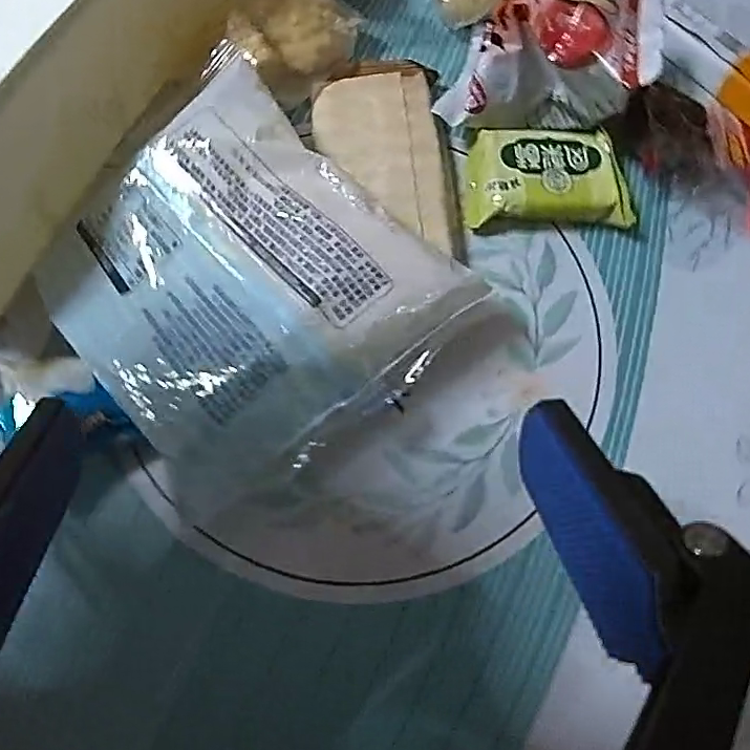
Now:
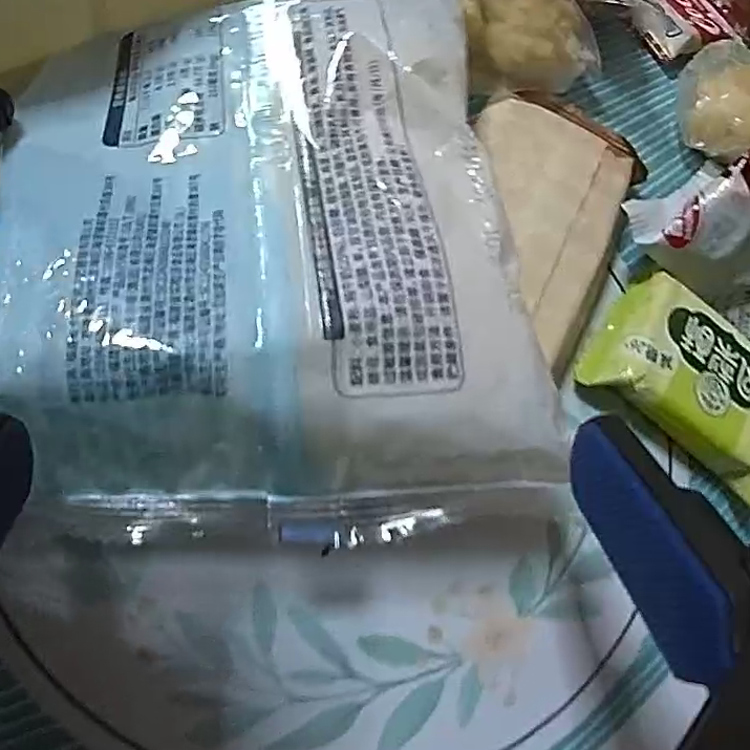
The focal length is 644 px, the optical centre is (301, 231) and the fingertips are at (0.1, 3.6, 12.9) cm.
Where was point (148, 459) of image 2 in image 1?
[271, 426]
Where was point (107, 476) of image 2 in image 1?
[258, 450]
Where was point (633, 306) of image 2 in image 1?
[477, 162]
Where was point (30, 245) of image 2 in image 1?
[135, 372]
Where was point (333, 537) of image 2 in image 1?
[386, 400]
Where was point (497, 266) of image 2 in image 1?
[371, 216]
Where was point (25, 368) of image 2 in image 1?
[185, 427]
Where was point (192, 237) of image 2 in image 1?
[212, 307]
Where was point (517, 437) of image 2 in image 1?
[440, 289]
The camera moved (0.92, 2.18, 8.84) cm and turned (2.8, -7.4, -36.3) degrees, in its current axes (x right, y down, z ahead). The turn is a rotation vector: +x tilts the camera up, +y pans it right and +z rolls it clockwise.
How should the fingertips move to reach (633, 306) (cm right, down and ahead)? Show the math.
In image 1: (477, 162)
Lens distortion: too large to triangulate
Estimated depth ≈ 16.7 cm
Right of the camera ≈ 9.5 cm
Down from the camera ≈ 2.2 cm
Offset = (right, down, depth) − fingertips = (9.5, 2.2, 16.7) − (0.1, 3.6, 12.9) = (9.4, -1.4, 3.8) cm
Is that point where the fingertips would close? no
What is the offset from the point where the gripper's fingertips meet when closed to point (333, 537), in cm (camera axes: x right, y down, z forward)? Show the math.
In image 1: (386, 400)
Lens distortion: too large to triangulate
Estimated depth ≈ 13.5 cm
Right of the camera ≈ 0.7 cm
Down from the camera ≈ 7.0 cm
Offset = (right, down, depth) − fingertips = (0.7, 7.0, 13.5) − (0.1, 3.6, 12.9) = (0.6, 3.4, 0.6) cm
Is that point where the fingertips would close? no
